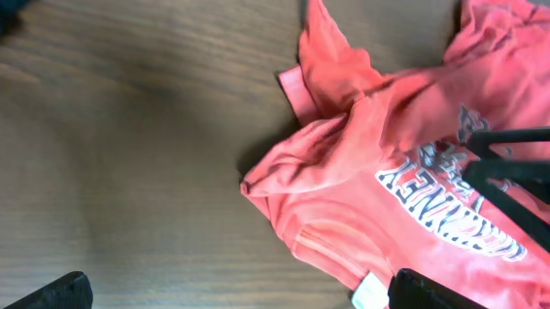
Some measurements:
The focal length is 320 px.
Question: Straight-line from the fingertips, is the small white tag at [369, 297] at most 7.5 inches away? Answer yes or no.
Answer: no

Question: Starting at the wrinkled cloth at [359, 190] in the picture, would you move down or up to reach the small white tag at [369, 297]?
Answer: down

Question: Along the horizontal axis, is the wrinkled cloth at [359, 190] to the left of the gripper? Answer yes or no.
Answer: no

